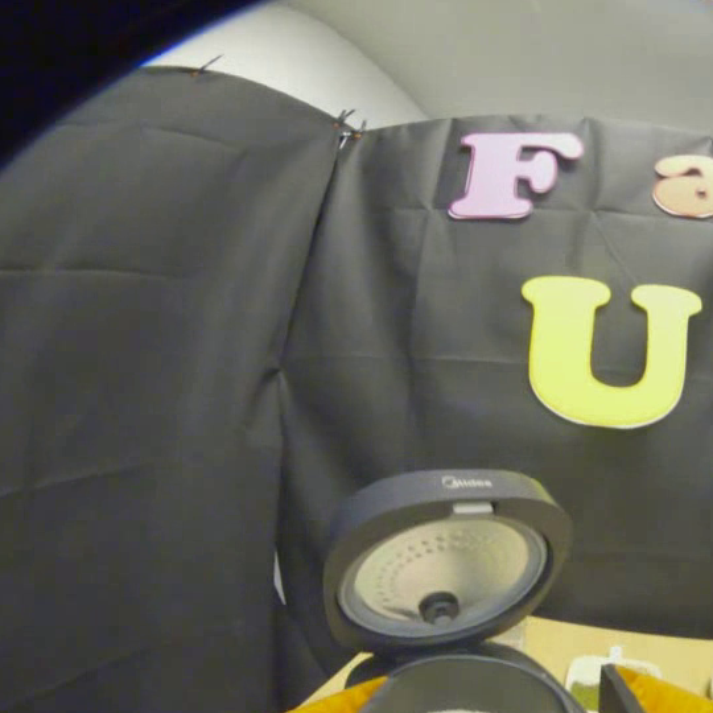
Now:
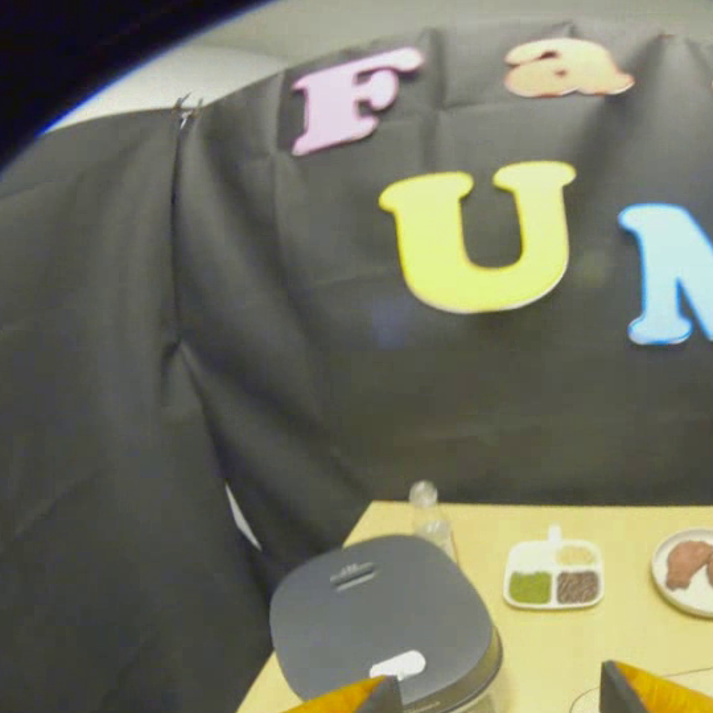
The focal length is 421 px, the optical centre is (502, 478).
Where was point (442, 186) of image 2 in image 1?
[583, 292]
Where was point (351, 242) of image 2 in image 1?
[484, 323]
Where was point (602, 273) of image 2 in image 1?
[705, 402]
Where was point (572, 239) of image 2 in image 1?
[688, 370]
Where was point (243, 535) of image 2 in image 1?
[275, 590]
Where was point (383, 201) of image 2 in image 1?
[525, 291]
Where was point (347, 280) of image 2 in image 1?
[473, 364]
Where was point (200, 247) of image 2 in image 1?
[328, 284]
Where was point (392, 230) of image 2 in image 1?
[527, 323]
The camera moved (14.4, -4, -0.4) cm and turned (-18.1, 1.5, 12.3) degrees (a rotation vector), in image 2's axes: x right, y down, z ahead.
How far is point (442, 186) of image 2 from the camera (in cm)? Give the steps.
In image 1: (583, 292)
Lens distortion: too large to triangulate
Depth by eye ≈ 58.9 cm
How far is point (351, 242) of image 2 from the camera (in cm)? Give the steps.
In image 1: (484, 323)
Lens distortion: too large to triangulate
Depth by eye ≈ 66.2 cm
